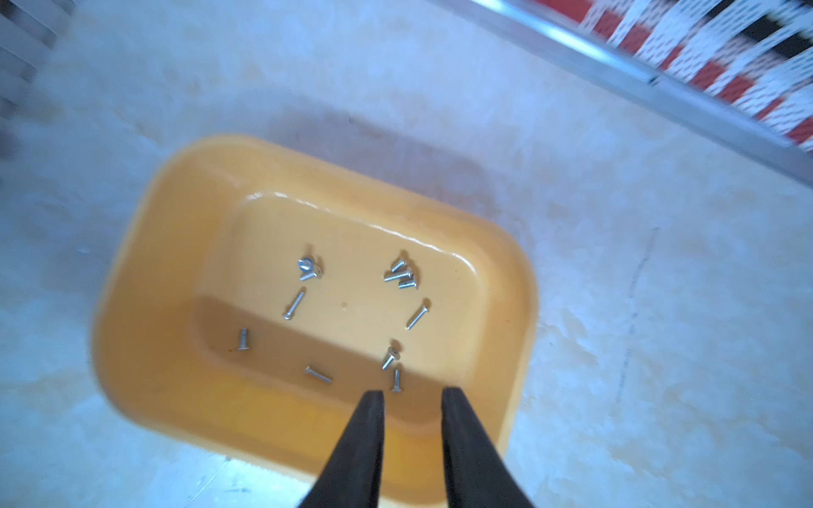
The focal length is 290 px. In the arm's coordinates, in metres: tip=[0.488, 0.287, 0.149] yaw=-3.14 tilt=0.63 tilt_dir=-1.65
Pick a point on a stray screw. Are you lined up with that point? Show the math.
Stray screw: at (424, 309)
Going straight down, the gripper lands at: (399, 348)
Error right in the picture ≈ 0.020 m
Error up in the picture ≈ 0.029 m
Picture right, in the arm's axes = (cos(yaw), sin(yaw)) = (cos(-3.14), sin(-3.14)) = (-1.000, -0.002)
Picture up, in the arm's axes = (-sin(yaw), cos(yaw)) = (0.002, -1.000)
Move = error right · picture right + error up · picture up = 0.020 · (-1.000, -0.002) + 0.029 · (0.002, -1.000) = (-0.020, -0.029) m
Target = tip + move = (0.488, 0.287) + (-0.020, -0.029) = (0.468, 0.258) m
Length of the move = √((-0.020)² + (-0.029)²) = 0.035 m
Lined up (within 0.02 m)? 0.035 ≥ 0.02, so no
